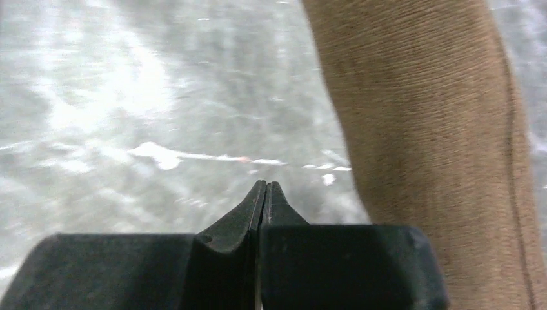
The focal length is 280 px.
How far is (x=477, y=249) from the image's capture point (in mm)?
92

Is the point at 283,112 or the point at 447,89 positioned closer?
the point at 447,89

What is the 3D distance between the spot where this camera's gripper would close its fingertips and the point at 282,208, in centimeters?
4.8

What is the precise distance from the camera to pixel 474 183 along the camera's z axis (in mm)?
87

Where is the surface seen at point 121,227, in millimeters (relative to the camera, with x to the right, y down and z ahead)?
(-118, 55, 209)

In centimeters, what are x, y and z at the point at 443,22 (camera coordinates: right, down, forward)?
(4.4, -3.5, 7.4)

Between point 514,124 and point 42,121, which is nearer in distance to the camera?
point 514,124

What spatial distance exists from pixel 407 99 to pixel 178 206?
18.2 centimetres

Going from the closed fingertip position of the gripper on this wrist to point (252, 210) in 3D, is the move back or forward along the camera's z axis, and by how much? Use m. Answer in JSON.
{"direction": "back", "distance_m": 0.049}

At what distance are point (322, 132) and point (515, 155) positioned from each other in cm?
14.3

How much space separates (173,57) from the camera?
210 mm

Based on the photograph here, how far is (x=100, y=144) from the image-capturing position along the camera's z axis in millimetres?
206

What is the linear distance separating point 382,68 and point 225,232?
67 mm

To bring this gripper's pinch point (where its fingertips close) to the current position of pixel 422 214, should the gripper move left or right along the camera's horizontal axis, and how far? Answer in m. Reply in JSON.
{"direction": "right", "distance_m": 0.056}

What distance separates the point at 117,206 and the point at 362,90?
198 mm

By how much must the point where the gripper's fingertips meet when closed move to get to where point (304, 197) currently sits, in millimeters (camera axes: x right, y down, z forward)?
(26, 16, 73)

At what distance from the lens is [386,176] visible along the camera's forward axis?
0.103 m

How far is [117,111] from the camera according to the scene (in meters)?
0.207

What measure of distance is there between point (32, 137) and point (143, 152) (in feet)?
0.259

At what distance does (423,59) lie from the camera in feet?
0.256

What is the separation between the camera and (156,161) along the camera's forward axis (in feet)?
0.690

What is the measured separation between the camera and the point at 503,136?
0.276 ft

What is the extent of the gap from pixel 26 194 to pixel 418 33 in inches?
10.36

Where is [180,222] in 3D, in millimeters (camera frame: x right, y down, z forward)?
(-75, 52, 213)

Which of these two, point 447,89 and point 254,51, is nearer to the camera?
point 447,89
